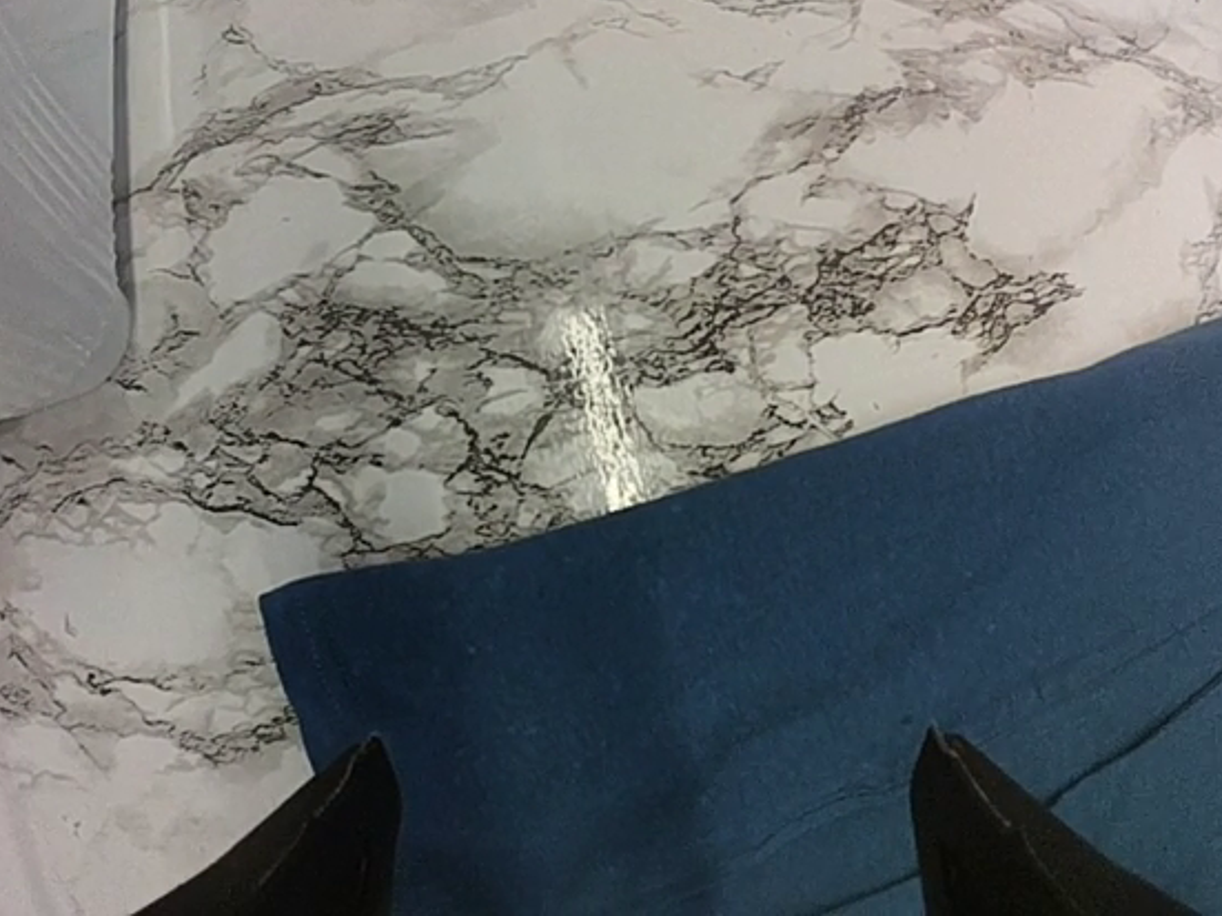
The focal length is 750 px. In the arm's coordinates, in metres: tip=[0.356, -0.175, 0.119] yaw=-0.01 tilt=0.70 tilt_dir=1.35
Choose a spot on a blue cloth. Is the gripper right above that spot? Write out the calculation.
Blue cloth: at (662, 706)
Where the gripper would land: (591, 689)
Error right in the image ≈ 0.019 m
Error up in the image ≈ -0.006 m
Image right, in the arm's axes = (cos(yaw), sin(yaw)) = (cos(-0.01), sin(-0.01)) = (1.000, -0.010)
Image up, in the arm's axes = (-sin(yaw), cos(yaw)) = (0.010, 1.000)
Move = error right * image right + error up * image up = 0.019 * (1.000, -0.010) + (-0.006) * (0.010, 1.000) = (0.019, -0.006) m
Goal = tip + move = (0.356, -0.175) + (0.019, -0.006) = (0.375, -0.181) m
Length of the move = sqrt(0.019^2 + (-0.006)^2) = 0.01992 m
Lined up (within 0.02 m)? 0.01992 < 0.02, so yes
